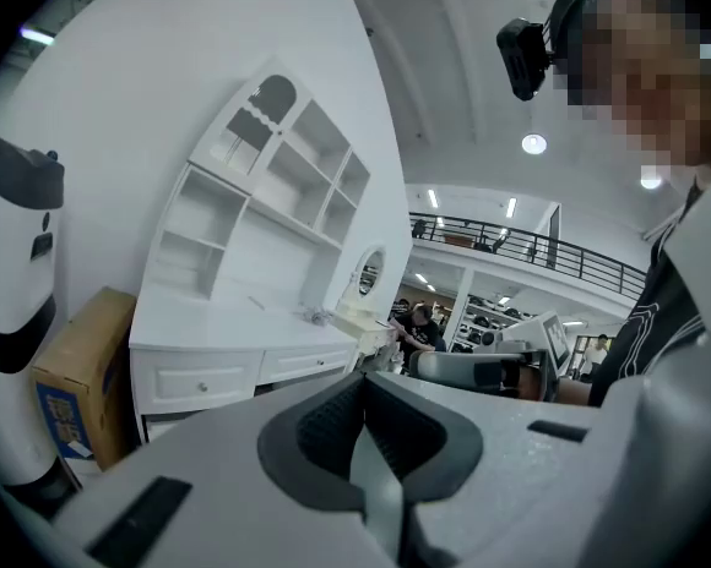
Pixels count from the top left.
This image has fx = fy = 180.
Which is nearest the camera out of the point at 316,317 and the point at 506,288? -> point at 316,317
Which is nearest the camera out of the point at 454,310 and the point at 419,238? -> point at 454,310
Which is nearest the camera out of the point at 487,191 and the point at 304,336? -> point at 304,336
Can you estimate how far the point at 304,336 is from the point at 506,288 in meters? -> 4.68
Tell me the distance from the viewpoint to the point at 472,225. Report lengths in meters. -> 3.98
